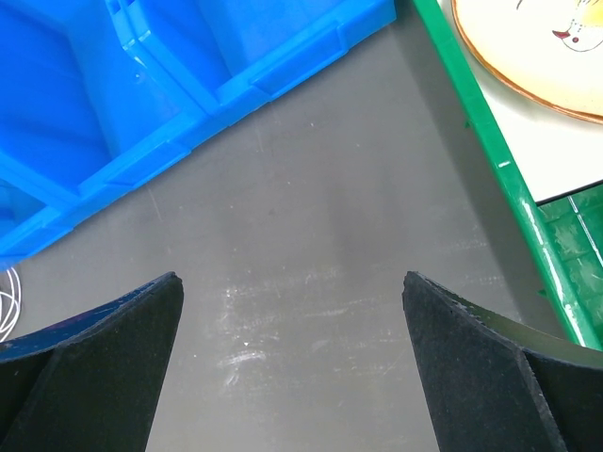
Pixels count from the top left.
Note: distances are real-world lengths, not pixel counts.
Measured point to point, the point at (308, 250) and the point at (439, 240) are 4 in apart.
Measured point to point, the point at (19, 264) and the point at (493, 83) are 20 in apart.
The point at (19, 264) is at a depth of 16 in.
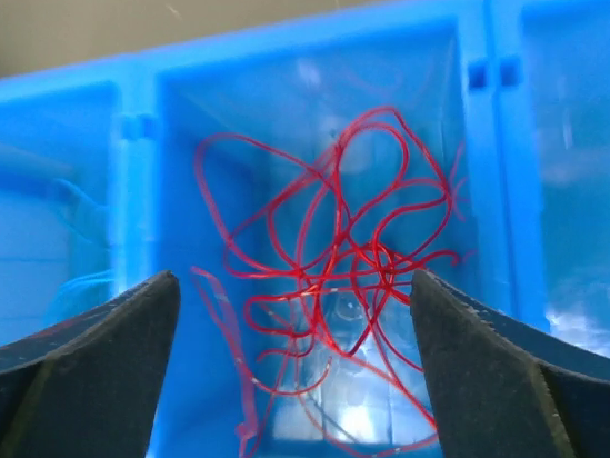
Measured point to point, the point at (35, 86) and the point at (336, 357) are 9 in apart.
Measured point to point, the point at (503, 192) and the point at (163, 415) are 6 in apart.
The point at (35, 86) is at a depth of 8 in.
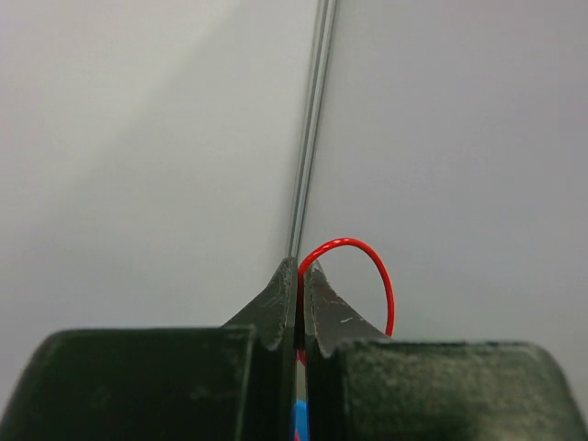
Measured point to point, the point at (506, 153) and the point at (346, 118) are 13 in apart.
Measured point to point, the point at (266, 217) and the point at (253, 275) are 6 in apart.
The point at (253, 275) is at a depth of 35 in.
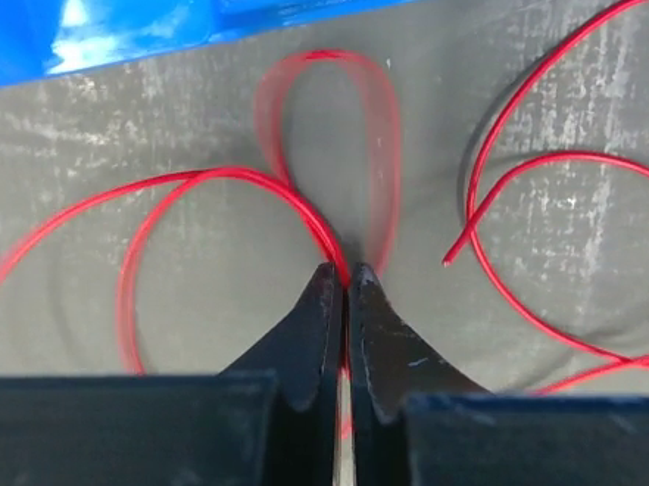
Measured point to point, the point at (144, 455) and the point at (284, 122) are 5 in apart.
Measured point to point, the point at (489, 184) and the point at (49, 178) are 4 in apart.
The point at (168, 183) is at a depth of 6 in.
